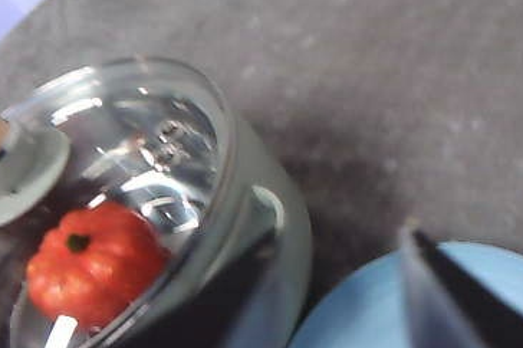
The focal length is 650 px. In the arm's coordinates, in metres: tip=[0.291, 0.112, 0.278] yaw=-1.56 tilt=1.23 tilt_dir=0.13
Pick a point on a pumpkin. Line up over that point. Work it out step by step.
Pumpkin: pixel (95, 263)
Where the gripper would land: below the picture
Gap right in the picture ≈ -0.204 m
Gap up in the picture ≈ 0.149 m
Picture right, in the arm's axes = (cos(yaw), sin(yaw)) = (cos(-1.56), sin(-1.56)) = (0.011, -1.000)
Picture up, in the arm's axes = (-sin(yaw), cos(yaw)) = (1.000, 0.011)
Move = gap right * picture right + gap up * picture up = -0.204 * (0.011, -1.000) + 0.149 * (1.000, 0.011) = (0.147, 0.206) m
New position = tip + move = (0.291, 0.112) + (0.147, 0.206) = (0.438, 0.318) m
Length of the move = sqrt(0.147^2 + 0.206^2) = 0.253 m
Lined up already (within 0.02 m)? 0.253 >= 0.02, so no
